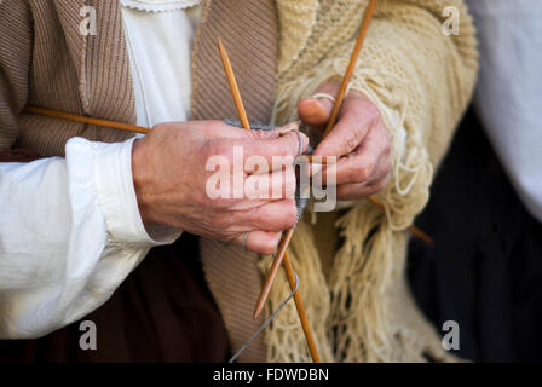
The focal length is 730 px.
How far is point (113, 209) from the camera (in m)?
0.448
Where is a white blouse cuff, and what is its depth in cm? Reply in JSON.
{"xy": [124, 197], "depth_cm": 44.5}
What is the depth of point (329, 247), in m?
0.622
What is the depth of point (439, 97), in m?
0.629
